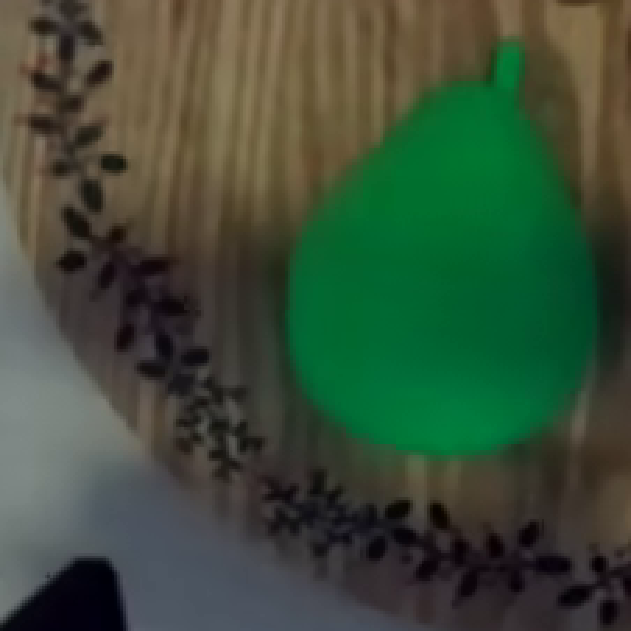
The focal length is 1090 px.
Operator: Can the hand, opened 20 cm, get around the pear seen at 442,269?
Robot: yes
